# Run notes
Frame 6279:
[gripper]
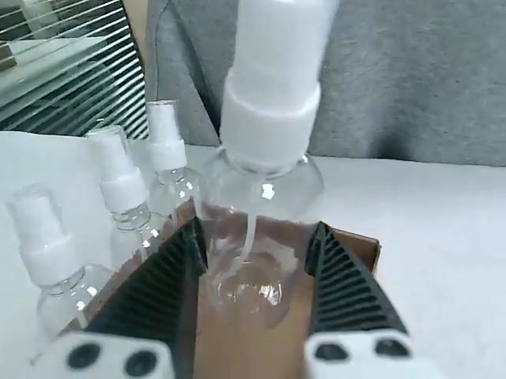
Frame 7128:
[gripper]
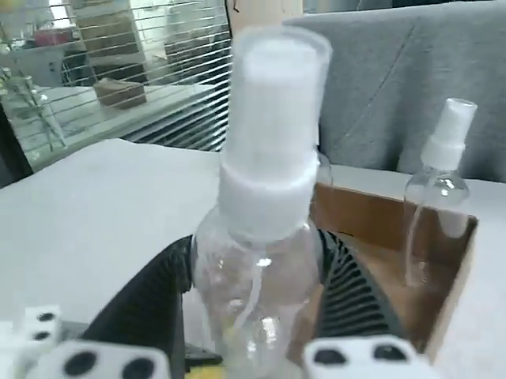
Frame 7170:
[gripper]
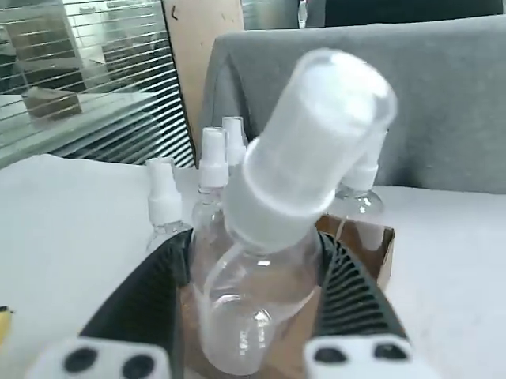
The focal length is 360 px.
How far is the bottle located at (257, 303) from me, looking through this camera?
116 mm.

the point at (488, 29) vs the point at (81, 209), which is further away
The point at (81, 209).

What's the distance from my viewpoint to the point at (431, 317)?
294 mm.

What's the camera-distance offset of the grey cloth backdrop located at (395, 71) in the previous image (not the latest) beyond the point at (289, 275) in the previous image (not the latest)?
330 mm.

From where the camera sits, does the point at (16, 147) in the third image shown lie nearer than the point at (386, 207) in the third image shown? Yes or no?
No.

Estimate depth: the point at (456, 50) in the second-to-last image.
392 mm.

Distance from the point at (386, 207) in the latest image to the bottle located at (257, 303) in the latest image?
372 mm.

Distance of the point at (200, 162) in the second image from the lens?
606 mm.

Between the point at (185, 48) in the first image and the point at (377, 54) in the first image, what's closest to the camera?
The point at (377, 54) in the first image.

